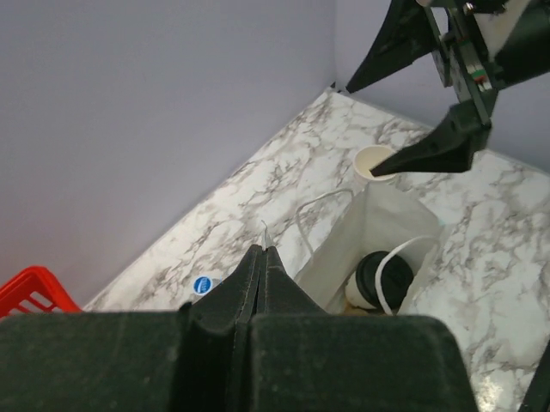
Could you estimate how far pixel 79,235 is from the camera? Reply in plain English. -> Pixel 79,235 sits about 60.6 centimeters away.
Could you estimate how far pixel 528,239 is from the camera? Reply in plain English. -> Pixel 528,239 sits about 65.2 centimeters away.
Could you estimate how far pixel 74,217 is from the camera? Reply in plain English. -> Pixel 74,217 sits about 58.1 centimeters away.
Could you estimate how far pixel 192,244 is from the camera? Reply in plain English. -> Pixel 192,244 sits about 74.9 centimeters away.
